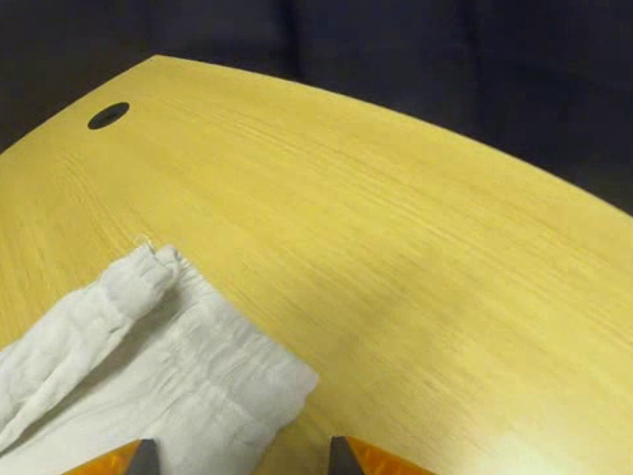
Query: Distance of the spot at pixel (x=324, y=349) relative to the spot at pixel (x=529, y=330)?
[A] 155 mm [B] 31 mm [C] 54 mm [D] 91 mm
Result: D
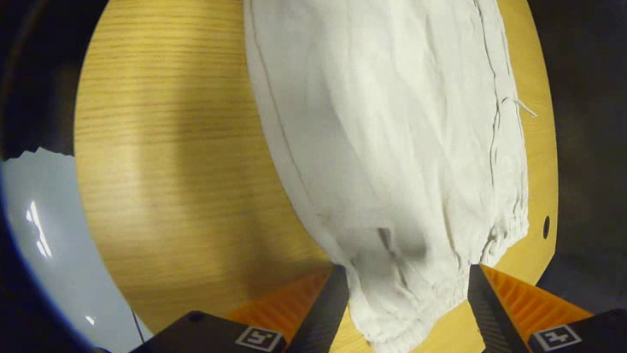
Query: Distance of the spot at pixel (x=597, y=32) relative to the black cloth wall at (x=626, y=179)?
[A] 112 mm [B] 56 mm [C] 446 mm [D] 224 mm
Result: C
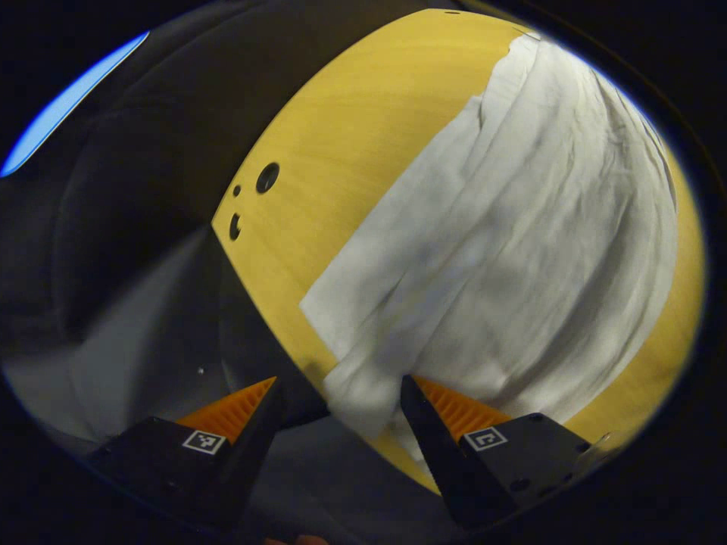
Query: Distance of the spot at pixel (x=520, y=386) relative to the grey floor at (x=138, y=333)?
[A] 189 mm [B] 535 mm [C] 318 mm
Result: B
